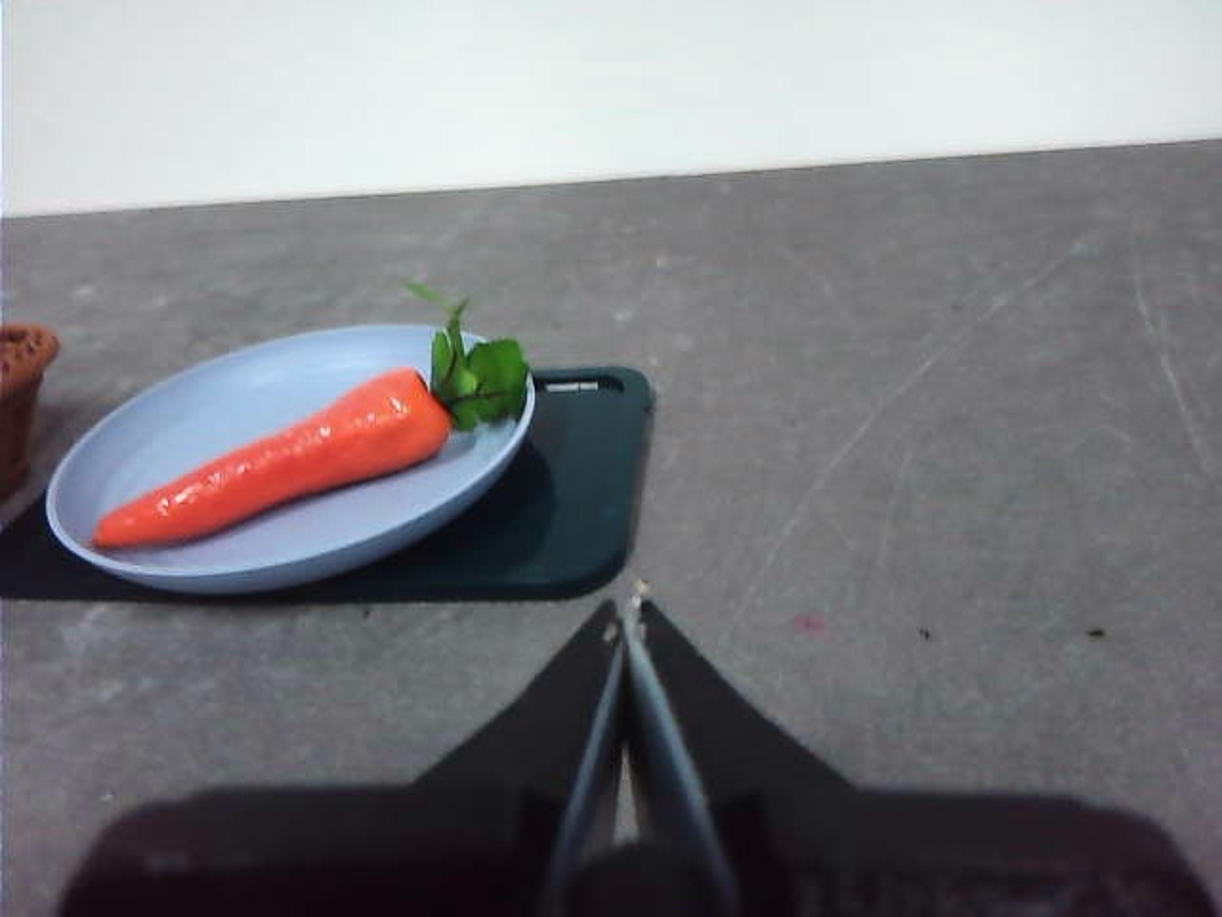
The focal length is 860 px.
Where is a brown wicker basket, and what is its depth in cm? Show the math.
Location: (27, 344)
Edge pixels: (29, 325), (29, 463)
Span in pixels = 463 - 325 = 138 px
Physical span ≈ 6.6 cm
Depth = focal length × physical span / span in pixels = 860 × 6.6 / 138 = 41.1 cm
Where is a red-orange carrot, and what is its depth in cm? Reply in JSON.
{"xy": [388, 425], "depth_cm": 35.6}
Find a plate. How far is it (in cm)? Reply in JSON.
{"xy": [249, 392], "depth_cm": 43.2}
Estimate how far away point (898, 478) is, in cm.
35.2
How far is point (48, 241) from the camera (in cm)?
74.1
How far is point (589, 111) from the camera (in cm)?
71.3
